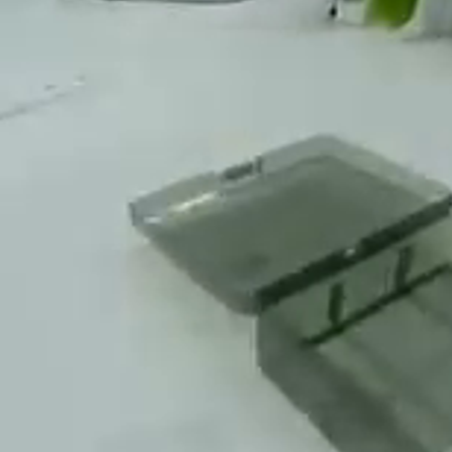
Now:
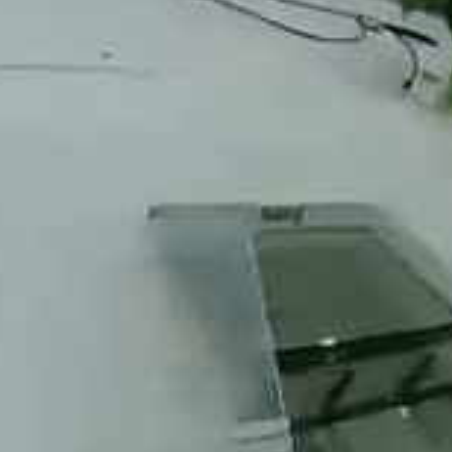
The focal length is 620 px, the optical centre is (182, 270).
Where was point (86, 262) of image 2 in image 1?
[87, 269]
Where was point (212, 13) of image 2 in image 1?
[133, 11]
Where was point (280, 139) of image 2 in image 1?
[227, 104]
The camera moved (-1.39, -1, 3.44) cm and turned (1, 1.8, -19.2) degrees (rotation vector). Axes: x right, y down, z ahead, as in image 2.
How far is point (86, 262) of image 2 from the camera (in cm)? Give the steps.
Same point in image 1: (87, 269)
Lens distortion: small
With the camera's turn undone = (87, 269) rotated by (-1, -1.8, 19.2) degrees = (71, 245)
Shift in y = 245 - 262 = -17 px
Pixels from centre = 245 - 270 = -25 px
Depth = (focal length * move down - pixels from centre * move ahead) / shift = (620 * (-1) - (-25) * 3.44) / (-17) = (-620 - (-86)) / (-17) = -534 / (-17) = 31.4 cm
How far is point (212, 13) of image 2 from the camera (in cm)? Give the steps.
Same point in image 1: (133, 11)
Lens distortion: too large to triangulate
Depth: about 76.9 cm
